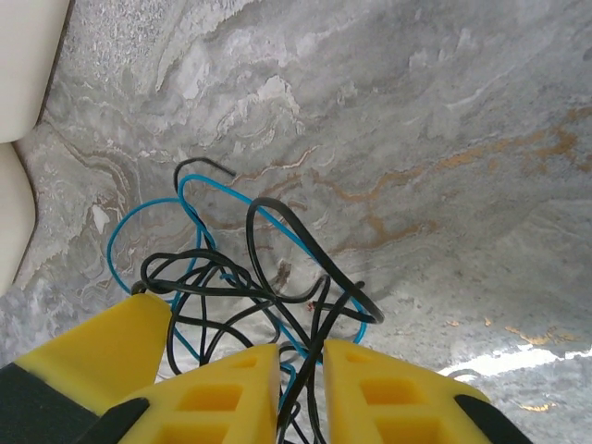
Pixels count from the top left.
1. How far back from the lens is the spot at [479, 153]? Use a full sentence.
Seen from the camera, the spot at [479, 153] lies at a depth of 0.091 m.
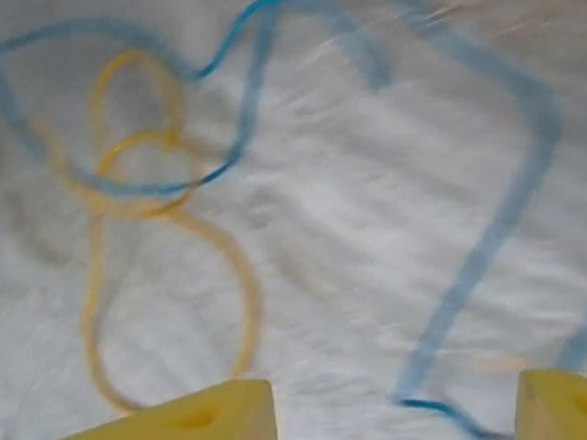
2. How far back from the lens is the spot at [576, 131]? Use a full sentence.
Seen from the camera, the spot at [576, 131] lies at a depth of 0.165 m.
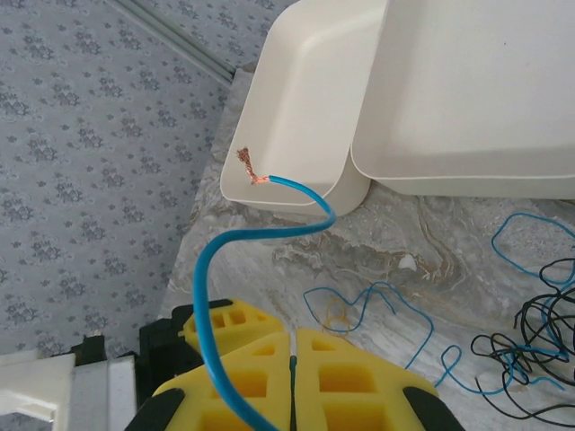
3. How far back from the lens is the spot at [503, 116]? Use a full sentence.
Seen from the camera, the spot at [503, 116] lies at a depth of 0.371 m.
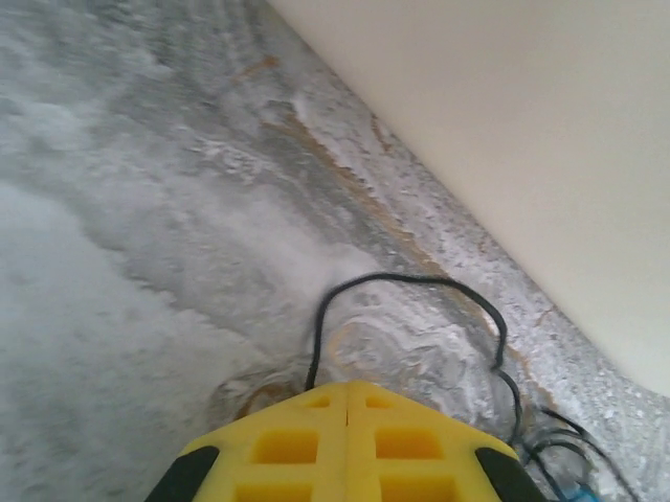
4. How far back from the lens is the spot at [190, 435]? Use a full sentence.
Seen from the camera, the spot at [190, 435] lies at a depth of 0.080 m.
